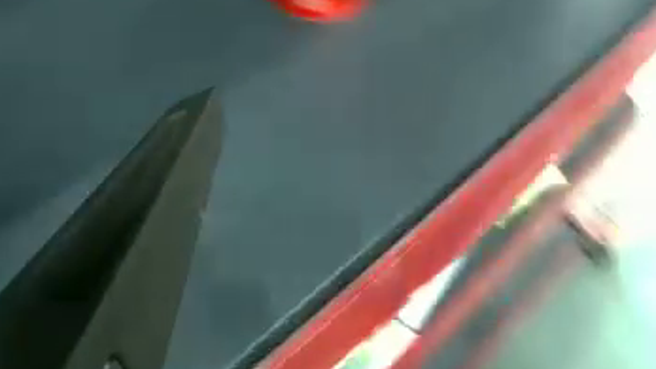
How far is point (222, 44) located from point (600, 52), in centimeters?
25.8 centimeters

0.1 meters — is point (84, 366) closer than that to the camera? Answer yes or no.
yes

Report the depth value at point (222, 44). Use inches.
16.4 inches

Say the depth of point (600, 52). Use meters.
0.409 meters

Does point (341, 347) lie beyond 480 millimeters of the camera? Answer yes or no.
no

